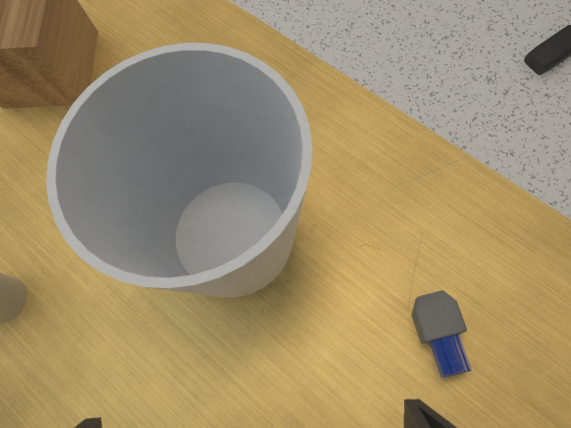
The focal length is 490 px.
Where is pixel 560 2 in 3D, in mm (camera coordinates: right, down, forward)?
(150, -115, 266)

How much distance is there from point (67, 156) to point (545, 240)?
201mm

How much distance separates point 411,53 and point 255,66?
13.3 centimetres

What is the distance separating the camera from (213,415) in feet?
0.689

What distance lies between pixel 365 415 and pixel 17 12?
241 mm

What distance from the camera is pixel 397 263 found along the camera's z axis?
0.225 metres

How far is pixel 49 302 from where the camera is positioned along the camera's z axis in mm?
234

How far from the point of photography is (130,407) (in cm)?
21.4

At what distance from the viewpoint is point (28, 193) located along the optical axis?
0.835ft

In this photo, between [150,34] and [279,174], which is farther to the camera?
[150,34]

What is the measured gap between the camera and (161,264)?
201 mm

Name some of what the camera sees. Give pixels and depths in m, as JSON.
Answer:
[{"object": "cube", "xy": [21, 49], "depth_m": 0.226}, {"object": "plug", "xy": [442, 331], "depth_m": 0.201}, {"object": "cup", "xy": [183, 171], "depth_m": 0.222}]

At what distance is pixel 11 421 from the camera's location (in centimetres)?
21.7

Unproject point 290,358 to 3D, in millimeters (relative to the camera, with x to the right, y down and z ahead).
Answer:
(2, 63, 215)

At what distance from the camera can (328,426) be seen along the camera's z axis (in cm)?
20.5

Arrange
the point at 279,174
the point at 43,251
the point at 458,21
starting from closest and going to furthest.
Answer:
the point at 279,174 < the point at 43,251 < the point at 458,21

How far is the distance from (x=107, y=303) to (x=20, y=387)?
5.1 cm
